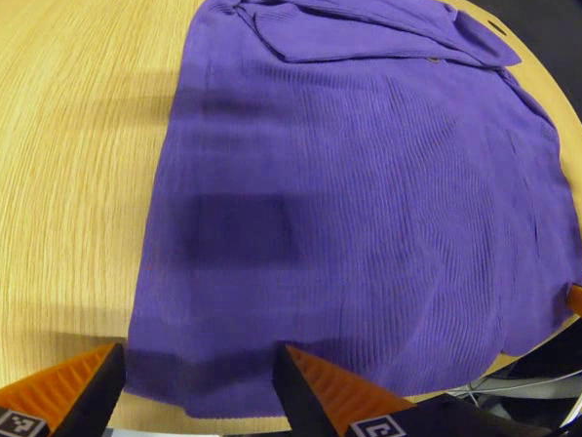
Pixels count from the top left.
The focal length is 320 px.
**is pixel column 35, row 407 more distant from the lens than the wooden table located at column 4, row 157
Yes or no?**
No

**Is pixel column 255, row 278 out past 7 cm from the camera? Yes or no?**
Yes

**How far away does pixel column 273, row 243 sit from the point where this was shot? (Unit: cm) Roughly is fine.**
Roughly 16 cm

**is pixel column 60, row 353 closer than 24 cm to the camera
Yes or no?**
Yes

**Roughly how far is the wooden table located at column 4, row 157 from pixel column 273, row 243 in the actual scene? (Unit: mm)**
Roughly 176 mm

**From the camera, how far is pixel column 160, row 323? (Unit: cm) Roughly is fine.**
Roughly 13 cm

